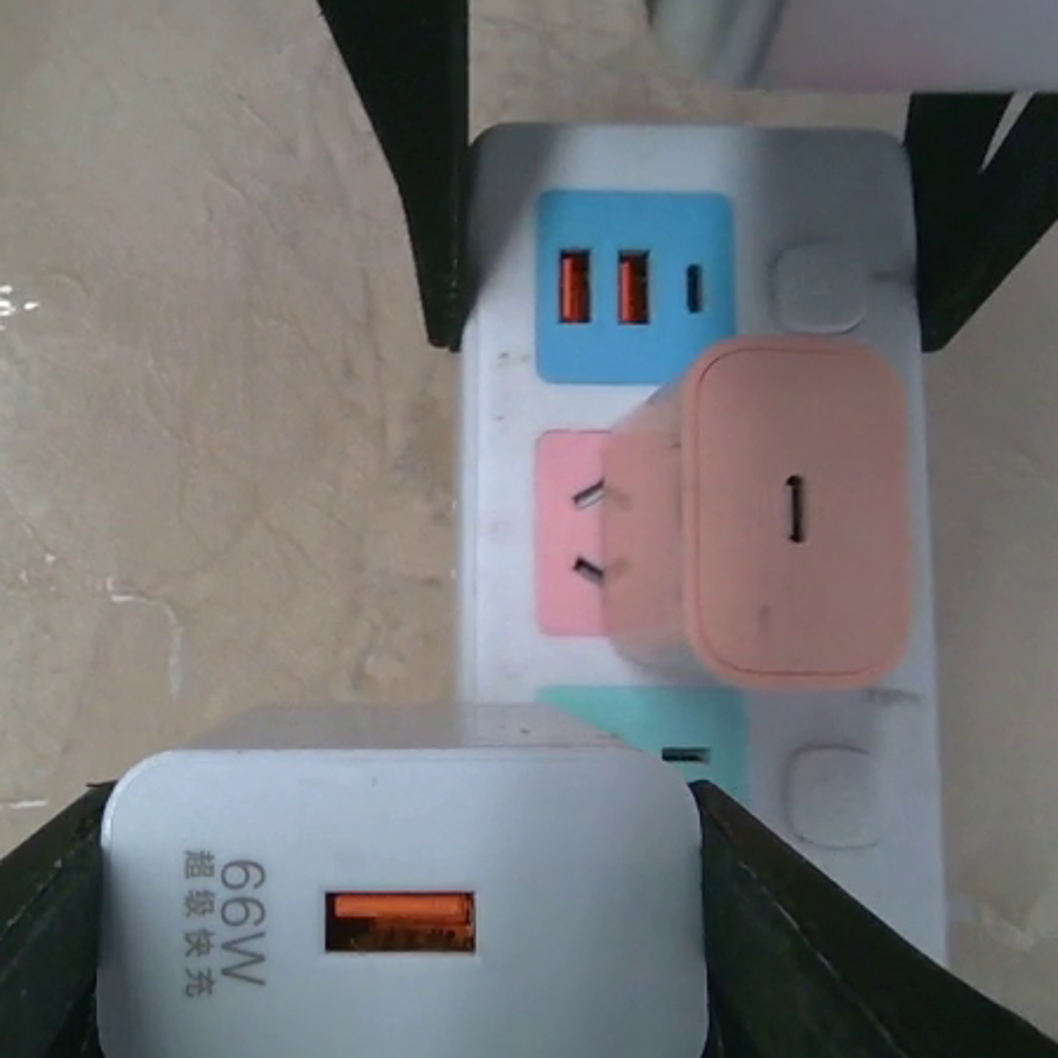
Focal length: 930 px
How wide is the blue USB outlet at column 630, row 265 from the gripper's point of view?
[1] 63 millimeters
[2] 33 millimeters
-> [2] 33 millimeters
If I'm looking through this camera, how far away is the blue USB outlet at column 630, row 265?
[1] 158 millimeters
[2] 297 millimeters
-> [1] 158 millimeters
